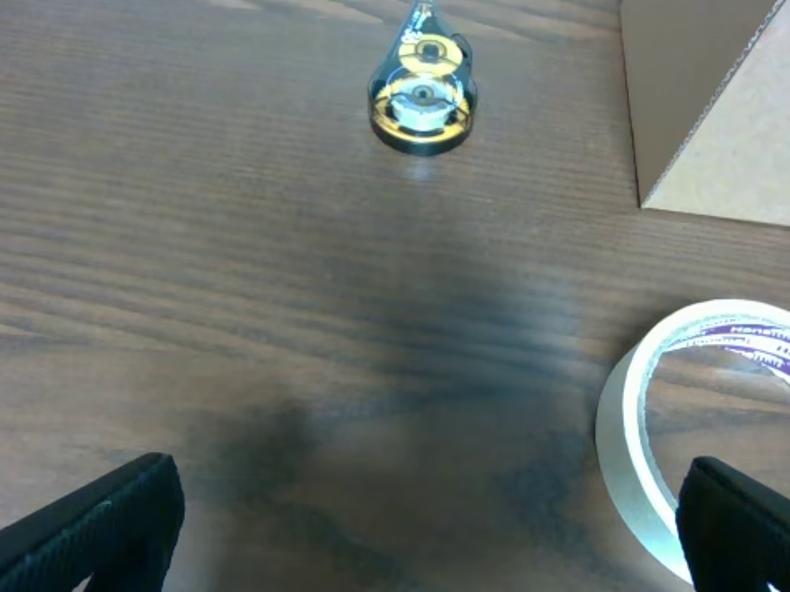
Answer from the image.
[request] What is the separation between the fingertips and the tape roll at column 742, row 326?
[reply] about 14.1 cm
